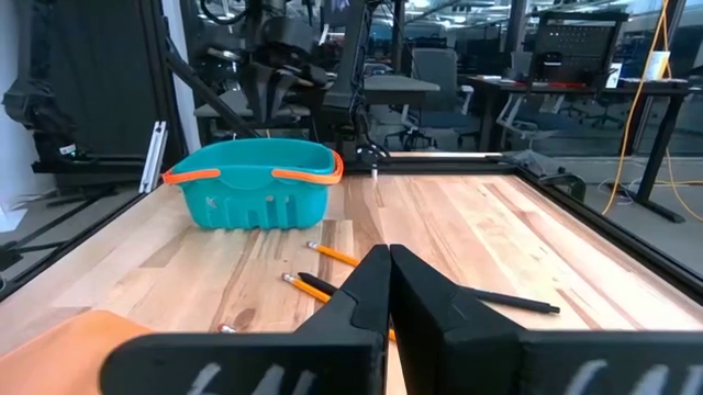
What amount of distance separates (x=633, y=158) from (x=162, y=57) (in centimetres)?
409.2

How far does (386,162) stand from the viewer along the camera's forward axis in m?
0.794

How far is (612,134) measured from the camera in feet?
12.525

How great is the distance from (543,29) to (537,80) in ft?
0.957

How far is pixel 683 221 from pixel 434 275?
11.230 ft

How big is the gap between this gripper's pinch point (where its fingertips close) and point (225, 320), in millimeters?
287

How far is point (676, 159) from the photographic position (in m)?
3.605

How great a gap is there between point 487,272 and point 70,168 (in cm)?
81.2

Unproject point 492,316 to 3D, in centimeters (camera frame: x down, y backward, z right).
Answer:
(2.1, -6.3, 2.4)

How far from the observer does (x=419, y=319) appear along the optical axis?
72 mm

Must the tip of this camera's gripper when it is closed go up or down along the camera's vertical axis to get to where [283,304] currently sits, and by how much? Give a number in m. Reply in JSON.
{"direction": "down", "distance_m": 0.091}

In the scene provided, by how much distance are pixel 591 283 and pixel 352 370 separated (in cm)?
47.1

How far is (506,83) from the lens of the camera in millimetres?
2316

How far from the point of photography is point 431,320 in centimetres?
6.4

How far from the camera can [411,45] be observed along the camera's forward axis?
11.685ft

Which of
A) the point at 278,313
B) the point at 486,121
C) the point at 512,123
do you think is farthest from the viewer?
the point at 512,123

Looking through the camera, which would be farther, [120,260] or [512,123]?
[512,123]

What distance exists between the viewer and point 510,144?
11.248 ft

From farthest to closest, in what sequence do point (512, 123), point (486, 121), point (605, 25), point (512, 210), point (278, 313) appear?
point (512, 123) → point (486, 121) → point (605, 25) → point (512, 210) → point (278, 313)

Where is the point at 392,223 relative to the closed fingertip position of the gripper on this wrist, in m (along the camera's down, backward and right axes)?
(0.020, -0.437, 0.045)

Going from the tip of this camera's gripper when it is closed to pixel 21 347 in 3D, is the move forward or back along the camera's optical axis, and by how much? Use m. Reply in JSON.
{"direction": "forward", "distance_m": 0.116}

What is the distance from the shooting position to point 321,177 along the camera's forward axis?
0.460m

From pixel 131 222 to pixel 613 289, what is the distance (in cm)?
64.2

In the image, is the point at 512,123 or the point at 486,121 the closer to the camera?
the point at 486,121

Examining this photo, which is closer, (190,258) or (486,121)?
(190,258)

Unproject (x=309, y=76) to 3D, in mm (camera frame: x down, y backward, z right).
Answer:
(-176, -511, -68)

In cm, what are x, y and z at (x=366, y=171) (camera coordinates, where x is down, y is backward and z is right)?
(-5.7, -76.5, 2.1)
